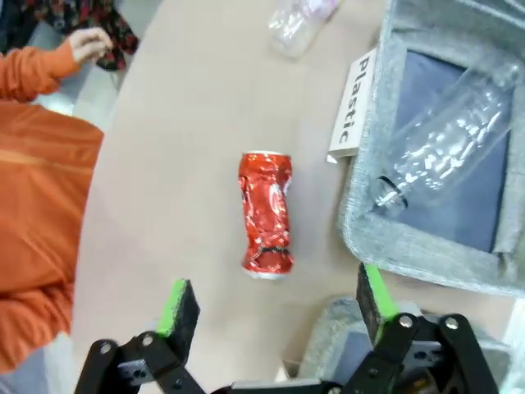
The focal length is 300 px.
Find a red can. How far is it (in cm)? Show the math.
Pixel: (265, 171)
Opposite edges: (264, 151), (267, 277)
Span in the image = sqrt((267 - 264)**2 + (277 - 151)**2) = 126 px
Actual span ~ 12.0 cm
Depth = focal length * actual span / span in the image = 300 * 12.0 / 126 = 28.6 cm
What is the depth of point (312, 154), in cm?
32.4
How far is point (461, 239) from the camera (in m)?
0.28
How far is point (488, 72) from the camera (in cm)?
27.4
